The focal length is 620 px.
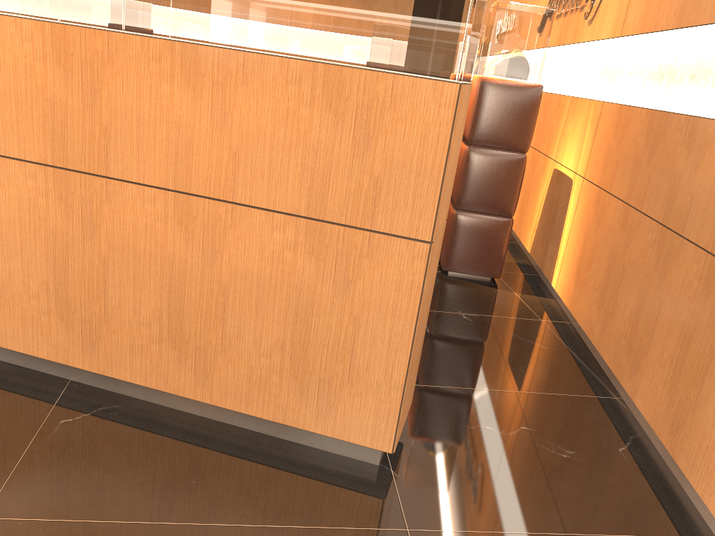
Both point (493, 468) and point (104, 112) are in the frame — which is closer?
point (104, 112)

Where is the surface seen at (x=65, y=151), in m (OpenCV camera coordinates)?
(-1.09, -0.44, 2.31)

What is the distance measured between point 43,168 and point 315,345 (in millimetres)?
1235

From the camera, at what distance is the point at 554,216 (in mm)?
4812

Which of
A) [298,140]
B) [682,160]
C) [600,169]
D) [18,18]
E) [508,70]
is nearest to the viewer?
[298,140]

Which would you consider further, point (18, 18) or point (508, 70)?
point (508, 70)

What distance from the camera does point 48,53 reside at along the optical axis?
87.3 inches

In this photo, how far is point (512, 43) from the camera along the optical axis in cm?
430

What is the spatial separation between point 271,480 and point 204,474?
242 mm

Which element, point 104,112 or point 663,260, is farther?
point 663,260

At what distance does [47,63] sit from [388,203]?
4.39ft

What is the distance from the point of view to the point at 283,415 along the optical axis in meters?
2.39

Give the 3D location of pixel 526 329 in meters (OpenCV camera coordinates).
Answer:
(1.09, 0.40, 3.98)

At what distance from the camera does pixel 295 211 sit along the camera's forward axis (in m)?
2.15

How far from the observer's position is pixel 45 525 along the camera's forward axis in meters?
1.89

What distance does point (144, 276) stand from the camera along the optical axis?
2.37m

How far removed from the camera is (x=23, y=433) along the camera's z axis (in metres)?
2.29

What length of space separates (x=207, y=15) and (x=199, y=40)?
9 cm

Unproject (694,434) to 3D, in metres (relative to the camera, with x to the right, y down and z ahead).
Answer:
(1.32, 0.65, 2.43)

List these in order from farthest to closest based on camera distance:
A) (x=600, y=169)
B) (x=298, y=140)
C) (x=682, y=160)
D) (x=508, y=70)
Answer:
1. (x=508, y=70)
2. (x=600, y=169)
3. (x=682, y=160)
4. (x=298, y=140)

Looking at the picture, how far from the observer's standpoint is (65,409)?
2.47m

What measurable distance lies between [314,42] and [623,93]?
8.30ft

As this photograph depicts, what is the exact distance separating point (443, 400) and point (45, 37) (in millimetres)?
2236
